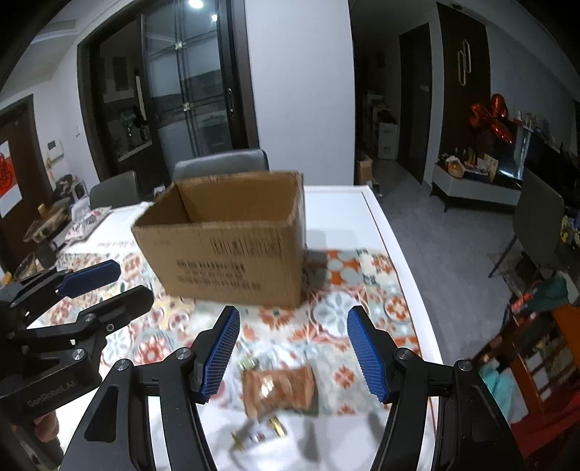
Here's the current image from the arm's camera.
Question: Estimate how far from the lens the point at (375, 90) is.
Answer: 2955 millimetres

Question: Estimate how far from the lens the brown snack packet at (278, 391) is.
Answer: 194 millimetres

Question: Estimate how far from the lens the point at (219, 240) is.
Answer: 242 millimetres

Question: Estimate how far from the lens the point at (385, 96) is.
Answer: 2783 millimetres

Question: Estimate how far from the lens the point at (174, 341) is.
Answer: 280 millimetres

